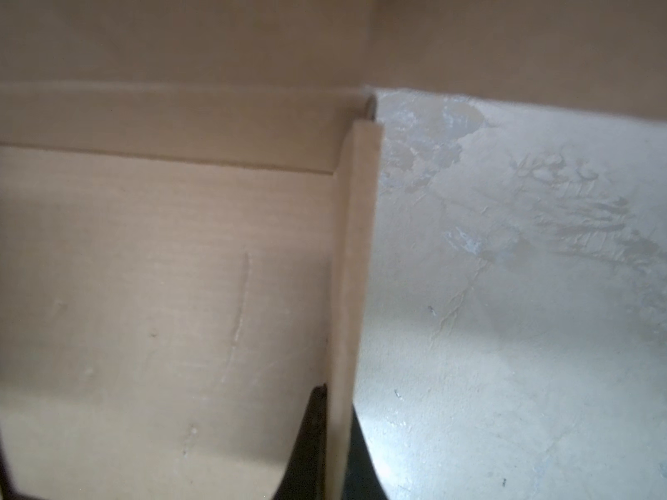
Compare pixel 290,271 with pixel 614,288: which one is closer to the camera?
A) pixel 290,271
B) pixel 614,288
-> A)
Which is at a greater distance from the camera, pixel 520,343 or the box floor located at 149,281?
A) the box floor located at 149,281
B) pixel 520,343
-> B)
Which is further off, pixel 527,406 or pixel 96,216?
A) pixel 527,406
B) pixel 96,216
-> A)
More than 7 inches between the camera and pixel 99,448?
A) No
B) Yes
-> A)
